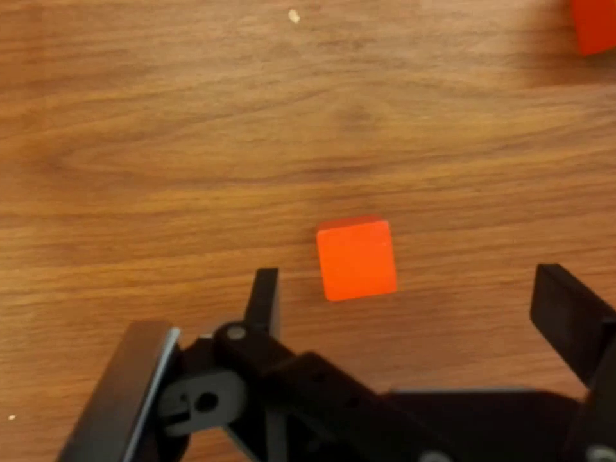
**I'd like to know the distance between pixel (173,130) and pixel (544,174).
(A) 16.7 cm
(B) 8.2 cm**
(A) 16.7 cm

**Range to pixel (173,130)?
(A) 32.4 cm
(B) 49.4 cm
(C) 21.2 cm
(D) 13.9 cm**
(C) 21.2 cm

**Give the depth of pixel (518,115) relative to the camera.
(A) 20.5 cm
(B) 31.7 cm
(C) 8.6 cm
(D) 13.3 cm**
(A) 20.5 cm

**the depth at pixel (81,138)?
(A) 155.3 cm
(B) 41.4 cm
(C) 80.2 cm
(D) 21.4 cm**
(D) 21.4 cm

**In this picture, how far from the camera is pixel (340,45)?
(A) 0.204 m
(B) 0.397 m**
(A) 0.204 m

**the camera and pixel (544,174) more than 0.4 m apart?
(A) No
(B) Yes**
(A) No

